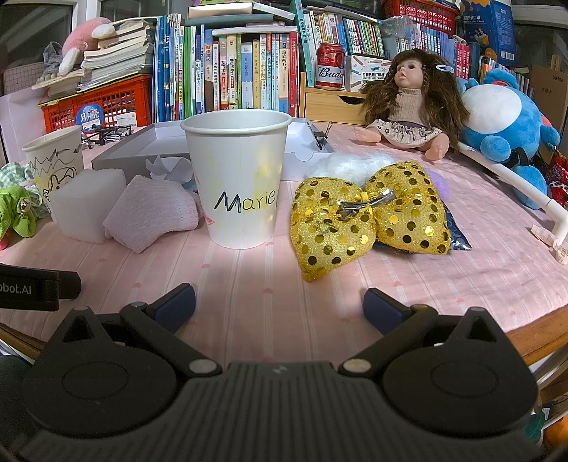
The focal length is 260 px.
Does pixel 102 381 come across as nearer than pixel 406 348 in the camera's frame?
Yes

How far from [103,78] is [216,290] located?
0.633m

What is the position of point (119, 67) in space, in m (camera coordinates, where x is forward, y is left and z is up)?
(0.459, 0.389, 0.381)

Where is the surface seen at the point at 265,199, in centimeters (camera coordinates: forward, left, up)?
(17.6, 1.1, 1.8)

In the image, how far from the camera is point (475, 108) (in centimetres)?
34.0

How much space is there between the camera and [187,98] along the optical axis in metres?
0.569

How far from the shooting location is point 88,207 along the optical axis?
0.166 meters

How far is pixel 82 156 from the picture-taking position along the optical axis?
218 mm

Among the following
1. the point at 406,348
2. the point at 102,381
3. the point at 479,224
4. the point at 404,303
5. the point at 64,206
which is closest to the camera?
the point at 102,381

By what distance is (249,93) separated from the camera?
0.598 metres

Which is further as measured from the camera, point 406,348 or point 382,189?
point 382,189

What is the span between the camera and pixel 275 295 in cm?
15.5

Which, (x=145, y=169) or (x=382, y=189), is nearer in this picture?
(x=382, y=189)

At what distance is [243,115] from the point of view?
0.639 feet

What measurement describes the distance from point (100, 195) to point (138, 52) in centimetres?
50.1

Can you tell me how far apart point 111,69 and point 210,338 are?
66.4 centimetres

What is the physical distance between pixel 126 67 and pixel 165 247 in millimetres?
553

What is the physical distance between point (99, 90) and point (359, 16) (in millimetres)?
680

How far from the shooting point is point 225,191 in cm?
16.3

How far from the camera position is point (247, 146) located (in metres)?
0.146

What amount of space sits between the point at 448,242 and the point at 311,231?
3.75 inches

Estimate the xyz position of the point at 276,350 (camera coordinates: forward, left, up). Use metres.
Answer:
(0.124, 0.003, -0.062)

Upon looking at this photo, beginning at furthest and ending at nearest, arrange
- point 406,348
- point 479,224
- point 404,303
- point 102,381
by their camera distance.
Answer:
point 479,224 → point 404,303 → point 406,348 → point 102,381
